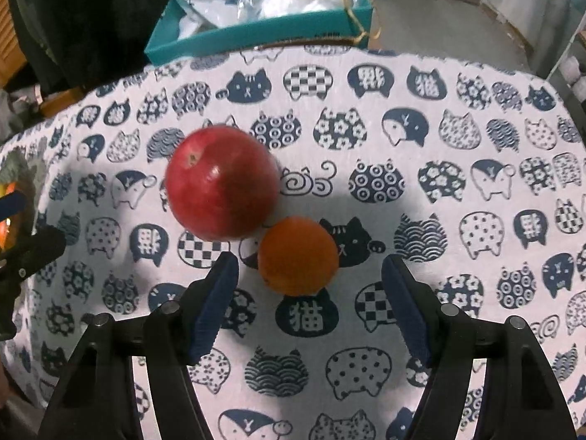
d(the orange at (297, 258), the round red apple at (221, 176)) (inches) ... 2
